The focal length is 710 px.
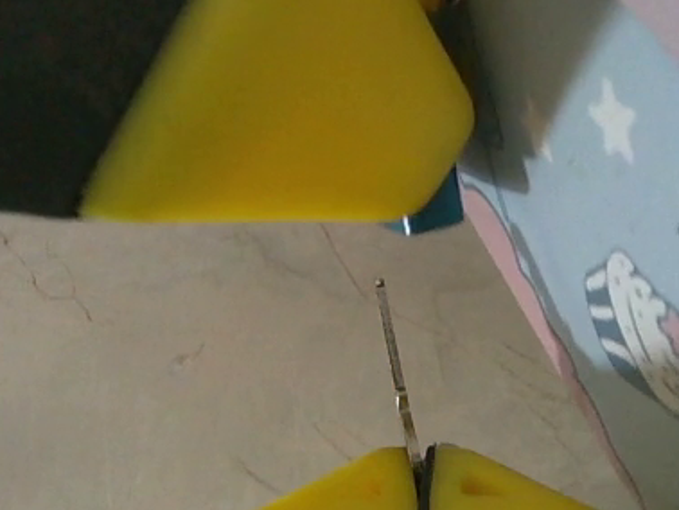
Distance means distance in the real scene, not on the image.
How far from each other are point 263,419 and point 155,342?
0.043m

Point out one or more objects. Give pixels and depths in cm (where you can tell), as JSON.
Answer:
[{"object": "padlock", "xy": [437, 212], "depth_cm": 8.8}, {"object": "key", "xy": [399, 388]}]

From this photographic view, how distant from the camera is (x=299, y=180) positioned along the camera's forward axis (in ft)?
0.213

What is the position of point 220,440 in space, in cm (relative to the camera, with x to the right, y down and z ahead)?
(-2.9, 4.6, 18.1)

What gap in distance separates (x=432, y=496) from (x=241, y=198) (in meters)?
0.040

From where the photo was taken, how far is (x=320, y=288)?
182mm

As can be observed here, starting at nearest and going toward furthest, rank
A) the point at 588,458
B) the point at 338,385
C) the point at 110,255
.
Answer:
the point at 588,458 < the point at 338,385 < the point at 110,255

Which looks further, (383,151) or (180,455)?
(180,455)

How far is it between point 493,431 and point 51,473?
0.410 feet

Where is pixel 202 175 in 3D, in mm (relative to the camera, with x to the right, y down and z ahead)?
(-11, -7, 58)

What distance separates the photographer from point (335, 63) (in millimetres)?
60

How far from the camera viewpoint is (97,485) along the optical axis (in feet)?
0.638

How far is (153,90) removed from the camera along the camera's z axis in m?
0.054

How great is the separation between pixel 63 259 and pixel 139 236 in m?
0.029

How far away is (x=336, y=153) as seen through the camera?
0.066 metres

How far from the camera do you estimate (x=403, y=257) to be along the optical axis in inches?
6.82

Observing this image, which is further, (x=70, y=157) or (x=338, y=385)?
(x=338, y=385)

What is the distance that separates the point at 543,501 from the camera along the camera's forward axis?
0.244 ft
